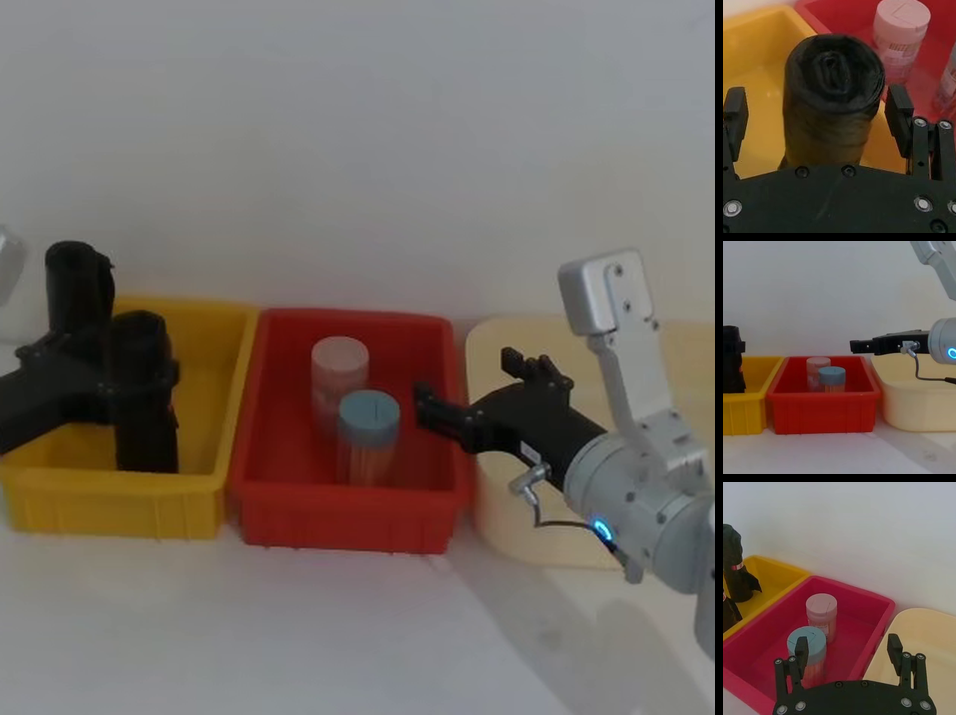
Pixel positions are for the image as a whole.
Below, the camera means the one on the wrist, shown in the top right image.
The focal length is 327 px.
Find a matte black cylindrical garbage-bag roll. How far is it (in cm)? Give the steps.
Pixel: (833, 76)
Opposite edges: (783, 100), (878, 105)
Span in pixels = sqrt((878 - 783)**2 + (105 - 100)**2) = 95 px
Physical span ~ 4.0 cm
Distance = focal length * physical span / span in pixels = 327 * 4.0 / 95 = 13.8 cm
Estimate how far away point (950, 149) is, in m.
0.142
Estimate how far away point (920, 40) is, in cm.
31.2
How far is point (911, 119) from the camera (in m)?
0.153
